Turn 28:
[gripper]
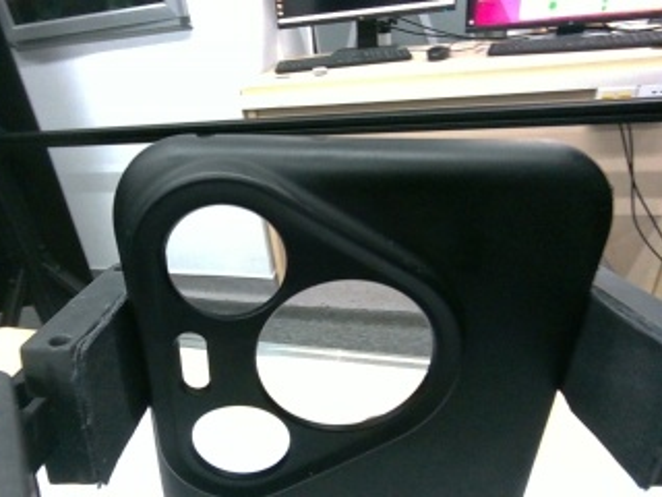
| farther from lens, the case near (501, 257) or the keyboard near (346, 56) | keyboard |
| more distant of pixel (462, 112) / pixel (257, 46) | pixel (257, 46) |
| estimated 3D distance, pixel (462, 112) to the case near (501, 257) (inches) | 37 |
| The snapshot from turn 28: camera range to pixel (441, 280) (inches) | 3 |
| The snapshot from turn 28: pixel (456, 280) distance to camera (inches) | 3 |
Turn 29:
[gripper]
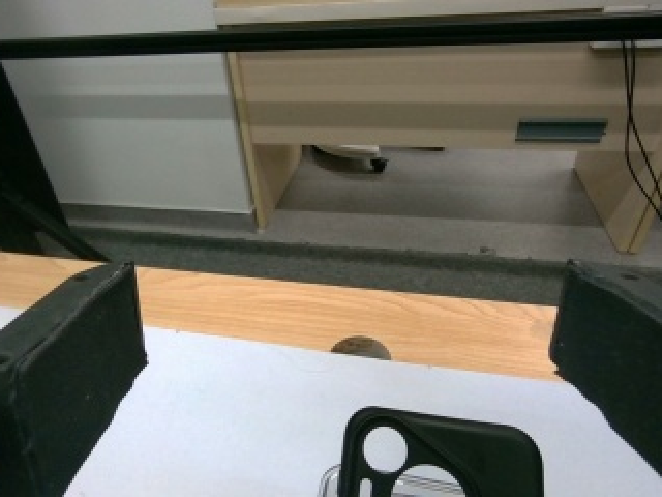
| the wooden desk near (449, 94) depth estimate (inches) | 48 |
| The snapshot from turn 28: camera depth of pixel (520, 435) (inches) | 3 |
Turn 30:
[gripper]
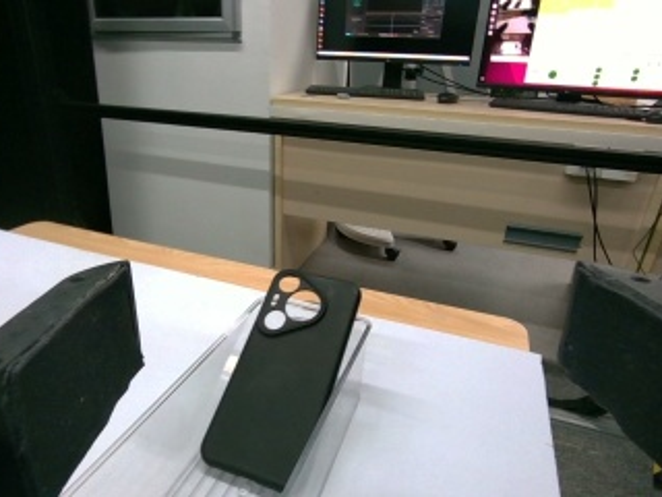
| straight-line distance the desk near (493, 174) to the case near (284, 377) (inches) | 49 |
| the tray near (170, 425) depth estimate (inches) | 11 |
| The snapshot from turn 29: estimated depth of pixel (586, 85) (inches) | 45 |
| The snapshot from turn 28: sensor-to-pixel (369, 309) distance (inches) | 61 |
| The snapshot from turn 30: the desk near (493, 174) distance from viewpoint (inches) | 56 |
